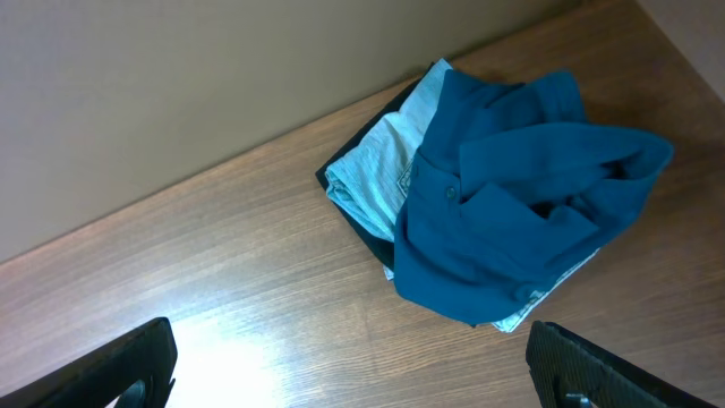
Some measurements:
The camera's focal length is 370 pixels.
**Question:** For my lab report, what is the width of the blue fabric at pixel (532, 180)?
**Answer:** ~202 millimeters

